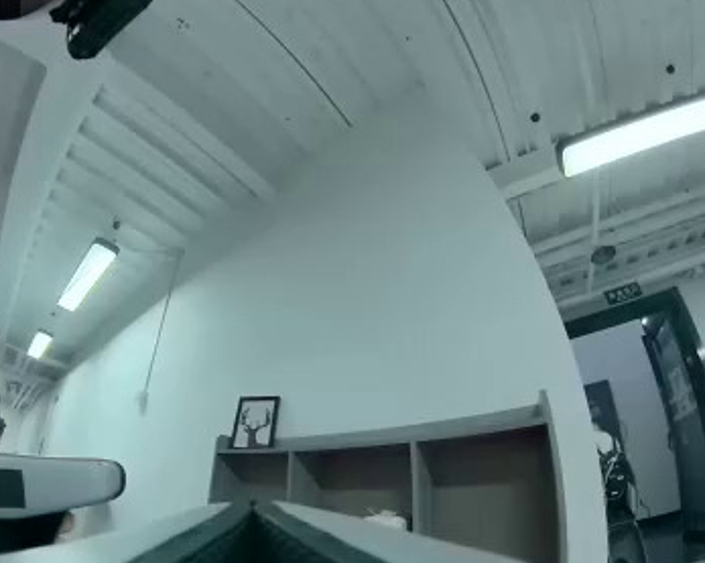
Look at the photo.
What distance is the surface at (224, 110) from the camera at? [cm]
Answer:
About 154.8 cm.
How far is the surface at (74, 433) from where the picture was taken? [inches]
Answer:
I'd say 74.5 in.
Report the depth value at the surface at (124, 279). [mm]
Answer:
2423 mm from the camera.
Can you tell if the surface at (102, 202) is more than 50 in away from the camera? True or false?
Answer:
true
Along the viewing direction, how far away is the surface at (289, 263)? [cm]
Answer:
The depth is 136.0 cm.
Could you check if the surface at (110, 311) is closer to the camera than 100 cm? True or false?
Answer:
false
